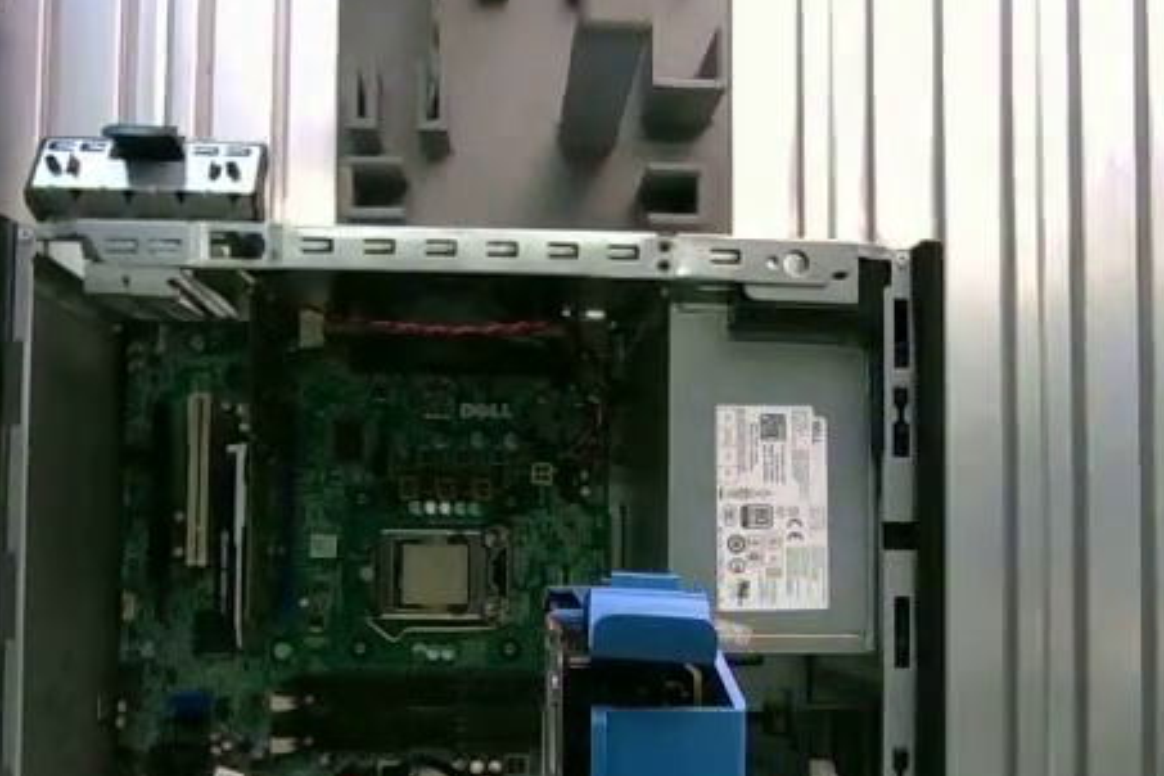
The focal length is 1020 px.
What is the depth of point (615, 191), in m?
0.539
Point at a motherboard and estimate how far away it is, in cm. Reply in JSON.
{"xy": [361, 504], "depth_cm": 51.3}
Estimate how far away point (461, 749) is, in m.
0.505
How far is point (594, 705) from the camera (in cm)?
13.4
